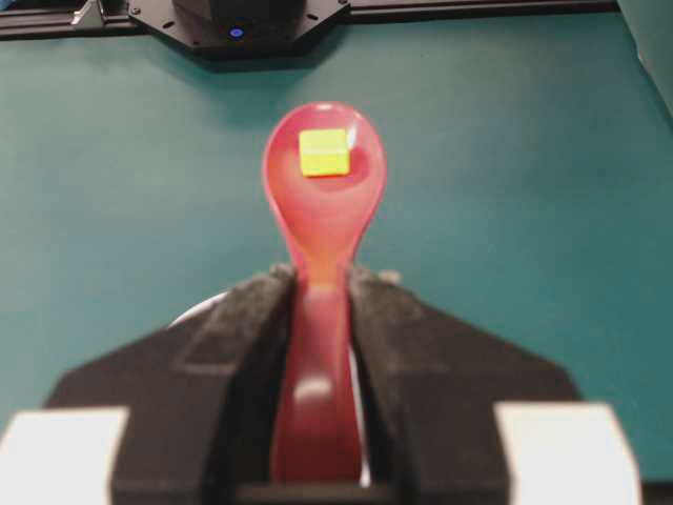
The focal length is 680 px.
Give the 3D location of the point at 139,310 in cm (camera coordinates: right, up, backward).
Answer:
(-12.3, -3.1, -43.7)

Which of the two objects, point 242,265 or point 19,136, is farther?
point 19,136

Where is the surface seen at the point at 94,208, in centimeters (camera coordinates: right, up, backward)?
(-17.1, 3.9, -49.2)

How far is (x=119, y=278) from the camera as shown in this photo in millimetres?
452

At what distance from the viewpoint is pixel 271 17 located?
61.4 centimetres

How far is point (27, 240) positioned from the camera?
1.547 feet

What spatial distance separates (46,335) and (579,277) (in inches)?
13.71

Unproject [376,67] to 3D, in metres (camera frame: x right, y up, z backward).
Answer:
(0.040, 0.173, -0.607)

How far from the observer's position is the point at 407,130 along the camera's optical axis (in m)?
0.555

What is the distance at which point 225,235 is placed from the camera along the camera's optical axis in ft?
1.571

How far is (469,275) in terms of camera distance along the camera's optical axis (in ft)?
1.514

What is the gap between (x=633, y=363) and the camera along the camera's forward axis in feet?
1.376

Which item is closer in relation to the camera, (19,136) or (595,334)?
(595,334)

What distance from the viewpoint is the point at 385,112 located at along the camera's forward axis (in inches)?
22.39

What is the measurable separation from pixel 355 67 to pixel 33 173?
11.15 inches

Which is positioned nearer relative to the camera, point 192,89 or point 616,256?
point 616,256

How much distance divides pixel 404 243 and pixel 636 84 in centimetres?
28.8

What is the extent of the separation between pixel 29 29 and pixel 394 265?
1.367 ft

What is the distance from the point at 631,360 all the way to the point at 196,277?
282 mm

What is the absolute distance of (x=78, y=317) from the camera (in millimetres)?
432

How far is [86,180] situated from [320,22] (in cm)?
25.7
